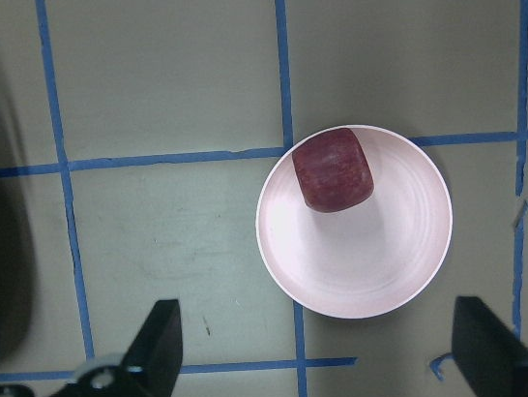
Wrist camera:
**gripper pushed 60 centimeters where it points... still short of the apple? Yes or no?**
No

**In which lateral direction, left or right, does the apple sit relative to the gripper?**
Right, no doubt.

